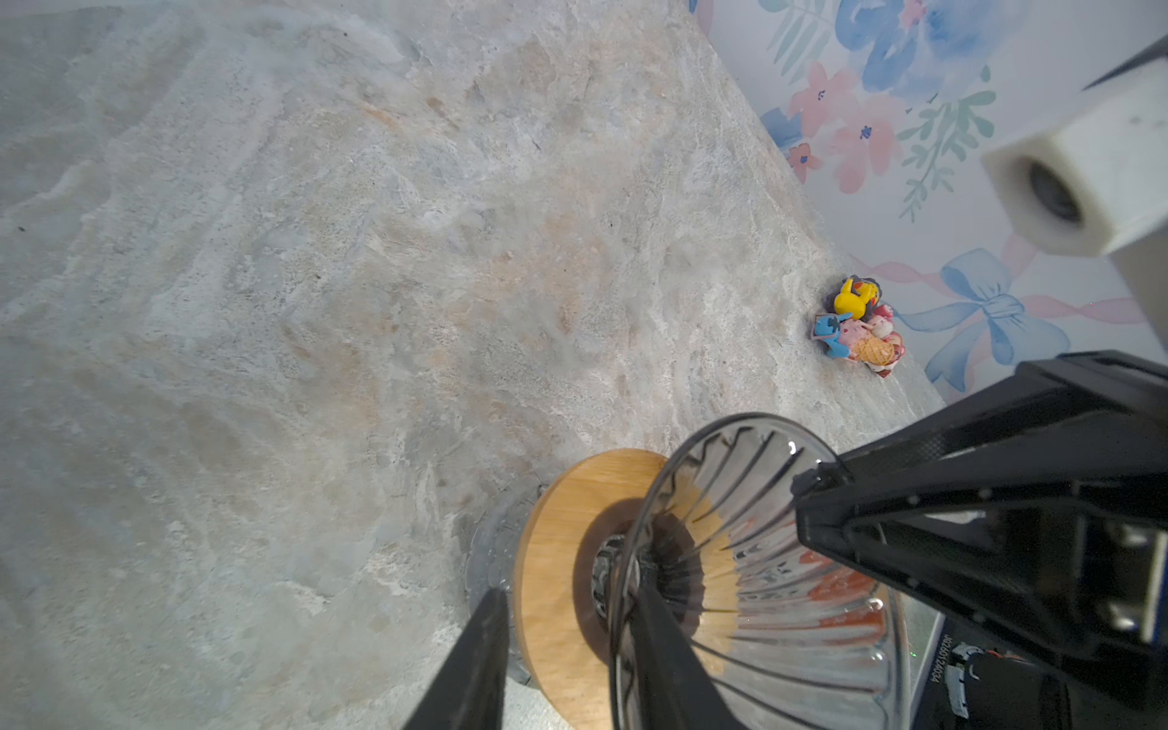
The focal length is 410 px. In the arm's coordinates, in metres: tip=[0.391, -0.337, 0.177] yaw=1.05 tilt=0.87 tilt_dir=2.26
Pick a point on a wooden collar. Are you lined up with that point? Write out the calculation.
Wooden collar: pixel (556, 555)
Where the gripper would land, going straight down: (463, 558)
Gap right in the picture ≈ 0.018 m
Gap up in the picture ≈ 0.007 m
Picture right, in the arm's axes = (cos(yaw), sin(yaw)) = (cos(1.05), sin(1.05)) = (0.498, 0.867)
Picture up, in the arm's axes = (-sin(yaw), cos(yaw)) = (-0.867, 0.498)
Move = gap right · picture right + gap up · picture up = 0.018 · (0.498, 0.867) + 0.007 · (-0.867, 0.498) = (0.003, 0.019) m
New position = tip + move = (0.391, -0.337) + (0.003, 0.019) = (0.394, -0.318) m
Length of the move = √(0.003² + 0.019²) = 0.019 m
Lined up (within 0.02 m)? 0.019 < 0.02, so yes
